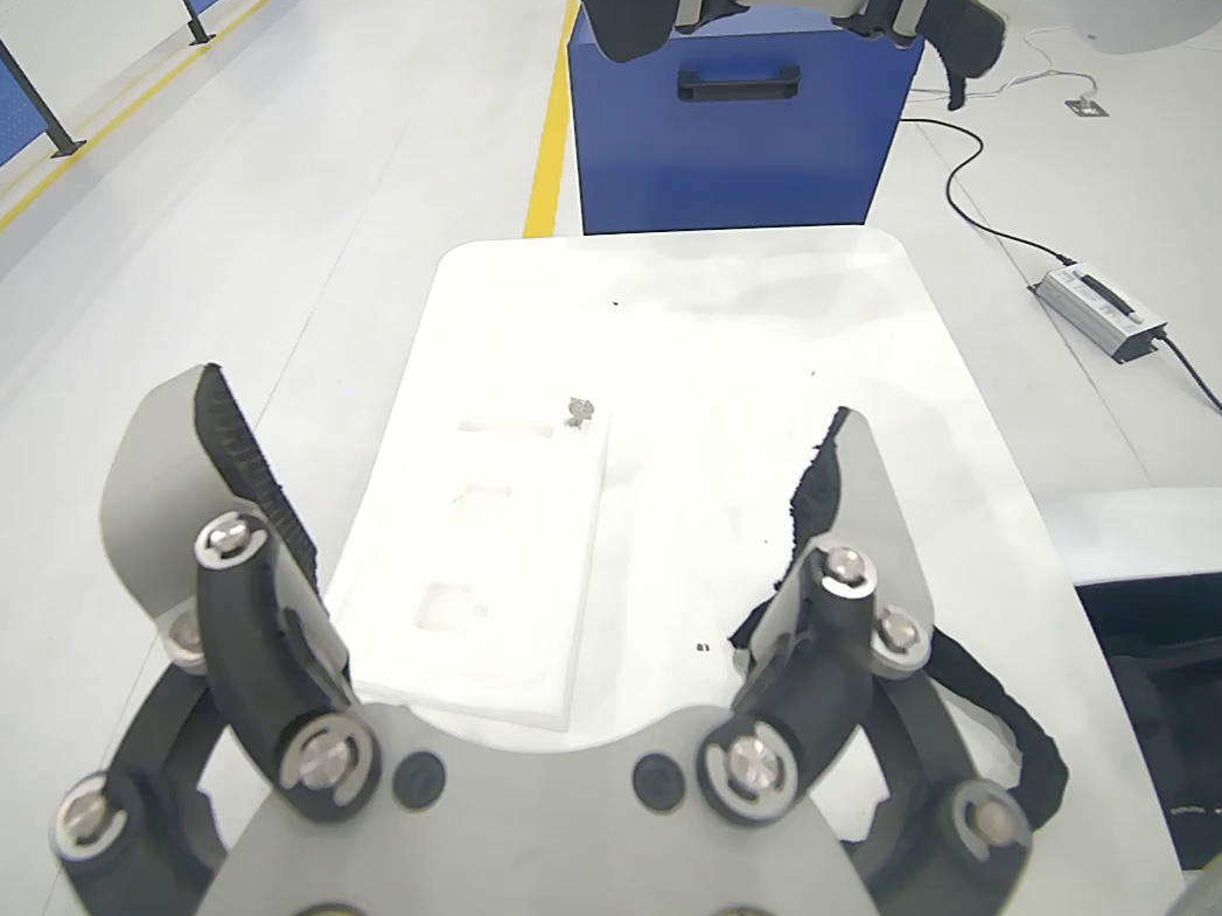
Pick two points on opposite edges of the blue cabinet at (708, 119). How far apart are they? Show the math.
Real span: about 40.3 cm
Endpoints: (574, 123), (900, 115)
Apparent span = sqrt((900 - 574)^2 + (123 - 115)^2) = 326 px
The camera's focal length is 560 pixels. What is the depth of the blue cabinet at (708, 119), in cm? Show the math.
Depth = focal length * real span / apparent span = 560 * 40.3 / 326 = 69.2 cm
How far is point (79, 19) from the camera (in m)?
2.73
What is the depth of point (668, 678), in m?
0.41
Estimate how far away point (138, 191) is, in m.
2.34
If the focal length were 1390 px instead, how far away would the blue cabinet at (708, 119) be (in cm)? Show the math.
Depth = focal length * real span / apparent span = 1390 * 40.3 / 326 = 171.8 cm
